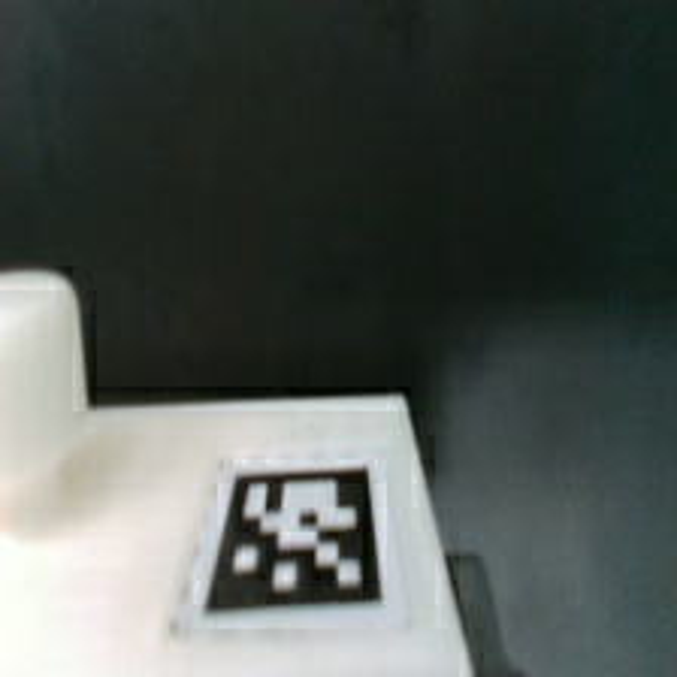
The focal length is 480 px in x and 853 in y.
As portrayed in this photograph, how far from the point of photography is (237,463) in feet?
0.271

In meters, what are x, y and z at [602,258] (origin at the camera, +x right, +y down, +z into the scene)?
(0.050, -0.008, 0.092)

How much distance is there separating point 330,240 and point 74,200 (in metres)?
0.049

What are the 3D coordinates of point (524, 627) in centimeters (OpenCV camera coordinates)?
(3.9, 3.6, 10.4)

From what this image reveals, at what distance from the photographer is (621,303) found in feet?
0.306

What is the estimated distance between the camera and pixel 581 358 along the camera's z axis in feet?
0.312

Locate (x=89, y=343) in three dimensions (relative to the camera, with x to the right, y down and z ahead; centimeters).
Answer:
(-5.0, 0.1, 9.5)

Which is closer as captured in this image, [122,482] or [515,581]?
[122,482]

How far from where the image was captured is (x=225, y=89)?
0.288 ft

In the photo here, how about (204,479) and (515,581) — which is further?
(515,581)

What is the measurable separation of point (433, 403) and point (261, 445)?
1.38 inches

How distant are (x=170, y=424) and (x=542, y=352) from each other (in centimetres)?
7.3

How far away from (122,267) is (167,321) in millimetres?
10

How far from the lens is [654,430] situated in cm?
9.7

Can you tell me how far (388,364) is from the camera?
0.095 metres

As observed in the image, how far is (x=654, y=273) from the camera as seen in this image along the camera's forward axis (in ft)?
0.303

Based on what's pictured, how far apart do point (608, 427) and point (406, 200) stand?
0.161ft

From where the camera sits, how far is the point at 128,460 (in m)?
0.085

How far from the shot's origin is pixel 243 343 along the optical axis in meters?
0.095
